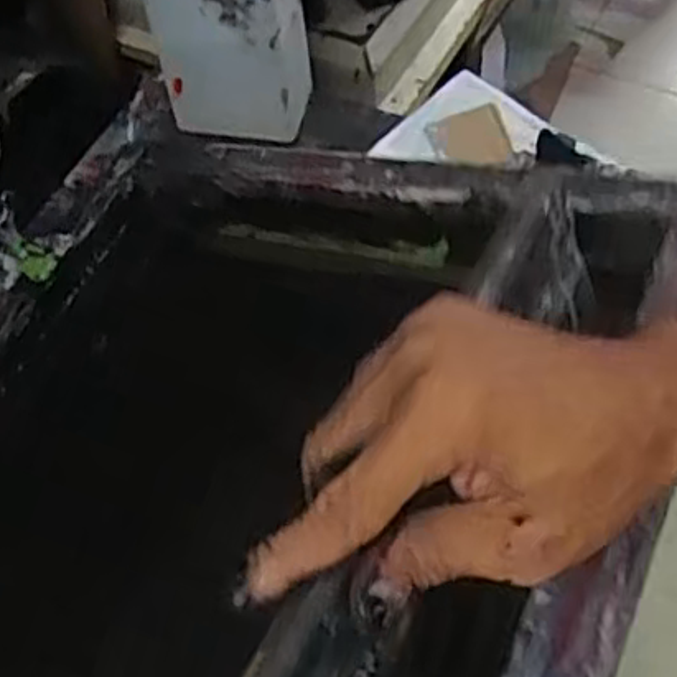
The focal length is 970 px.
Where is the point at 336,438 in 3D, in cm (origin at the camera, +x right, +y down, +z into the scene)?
(-0.1, 3.2, 32.1)

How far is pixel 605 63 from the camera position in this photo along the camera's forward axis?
1.743m

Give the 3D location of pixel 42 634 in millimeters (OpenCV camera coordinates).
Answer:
(-210, 208, 695)

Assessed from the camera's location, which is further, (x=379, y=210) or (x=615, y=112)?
(x=615, y=112)

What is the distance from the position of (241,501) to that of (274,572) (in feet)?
1.404

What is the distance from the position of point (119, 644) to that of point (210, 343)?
226 mm

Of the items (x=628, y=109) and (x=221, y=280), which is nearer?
(x=221, y=280)

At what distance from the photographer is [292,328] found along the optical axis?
2.234 feet

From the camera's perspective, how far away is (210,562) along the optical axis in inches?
28.45

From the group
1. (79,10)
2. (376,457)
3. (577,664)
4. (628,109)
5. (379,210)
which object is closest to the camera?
(376,457)

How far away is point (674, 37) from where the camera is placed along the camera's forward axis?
6.016 ft

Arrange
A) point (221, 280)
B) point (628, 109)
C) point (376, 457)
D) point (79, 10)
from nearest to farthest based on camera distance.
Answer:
point (376, 457) → point (221, 280) → point (79, 10) → point (628, 109)

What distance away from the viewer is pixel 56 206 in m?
0.674

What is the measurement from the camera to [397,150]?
2.249 ft

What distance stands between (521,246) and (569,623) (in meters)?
0.141

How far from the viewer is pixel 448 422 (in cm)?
28.6

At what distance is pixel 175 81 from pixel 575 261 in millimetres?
347

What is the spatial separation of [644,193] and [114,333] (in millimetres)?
378

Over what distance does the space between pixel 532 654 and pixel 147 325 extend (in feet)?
1.305

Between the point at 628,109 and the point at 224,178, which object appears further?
the point at 628,109

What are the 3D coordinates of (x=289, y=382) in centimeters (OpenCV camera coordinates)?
(-3.6, 3.1, 69.7)

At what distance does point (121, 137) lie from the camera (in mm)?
712

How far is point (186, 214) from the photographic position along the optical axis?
24.98 inches
